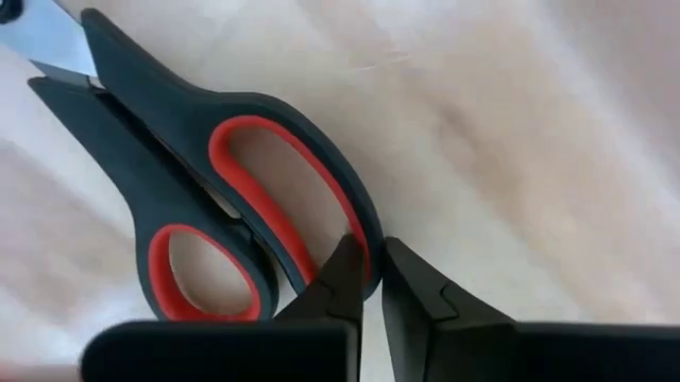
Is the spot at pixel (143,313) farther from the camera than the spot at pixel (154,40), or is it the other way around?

the spot at pixel (143,313)

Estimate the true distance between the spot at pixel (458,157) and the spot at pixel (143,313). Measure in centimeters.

11.1 centimeters

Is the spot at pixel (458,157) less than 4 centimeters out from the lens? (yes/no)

no

